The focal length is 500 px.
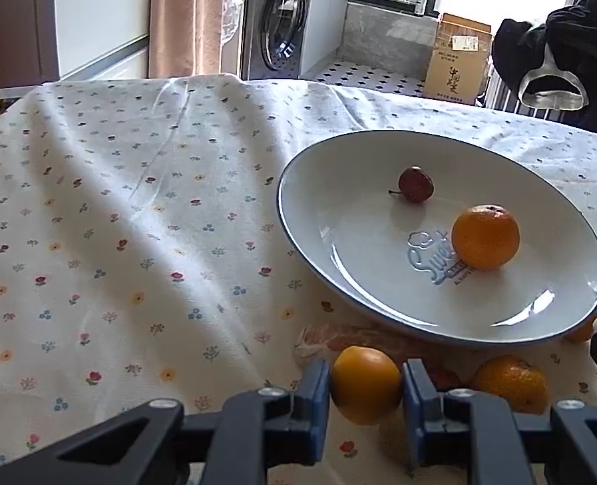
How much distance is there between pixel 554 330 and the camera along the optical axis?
222 millimetres

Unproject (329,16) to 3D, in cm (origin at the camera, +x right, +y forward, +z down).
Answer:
(12.9, 235.7, -115.9)

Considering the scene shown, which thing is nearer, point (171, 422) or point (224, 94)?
point (171, 422)

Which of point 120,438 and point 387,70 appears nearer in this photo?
point 120,438

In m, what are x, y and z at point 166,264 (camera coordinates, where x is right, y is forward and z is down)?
(-0.072, 0.263, 0.012)

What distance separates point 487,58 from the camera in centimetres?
219.8

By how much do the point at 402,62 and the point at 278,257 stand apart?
8.833 ft

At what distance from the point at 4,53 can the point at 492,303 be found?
3.284ft

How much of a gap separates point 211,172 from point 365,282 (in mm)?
151

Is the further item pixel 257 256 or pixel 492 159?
pixel 492 159

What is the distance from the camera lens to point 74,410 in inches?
7.91

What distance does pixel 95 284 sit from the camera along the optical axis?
10.32 inches

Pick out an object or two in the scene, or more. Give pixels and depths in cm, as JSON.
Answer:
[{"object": "small orange", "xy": [366, 386], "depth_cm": 13.4}]

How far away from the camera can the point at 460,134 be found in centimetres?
46.4

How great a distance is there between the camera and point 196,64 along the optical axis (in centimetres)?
123.9

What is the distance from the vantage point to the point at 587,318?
0.726 ft

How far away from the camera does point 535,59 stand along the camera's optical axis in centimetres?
107.9

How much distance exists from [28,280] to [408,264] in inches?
8.92
